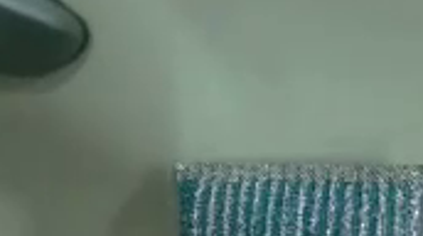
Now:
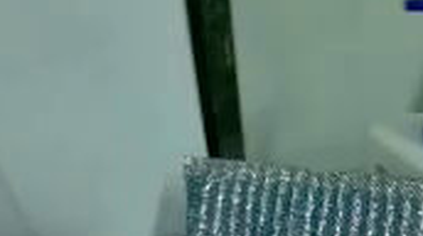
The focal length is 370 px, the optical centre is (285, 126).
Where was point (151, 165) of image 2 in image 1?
out of view
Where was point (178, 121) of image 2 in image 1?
out of view
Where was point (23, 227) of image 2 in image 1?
out of view
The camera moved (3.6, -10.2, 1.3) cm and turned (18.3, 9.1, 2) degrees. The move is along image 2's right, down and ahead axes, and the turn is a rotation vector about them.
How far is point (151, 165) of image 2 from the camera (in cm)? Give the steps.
Match in image 1: out of view, so can't triangulate
Estimated depth: about 16.9 cm
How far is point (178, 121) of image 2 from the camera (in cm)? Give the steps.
Match in image 1: out of view, so can't triangulate
Estimated depth: about 16.3 cm
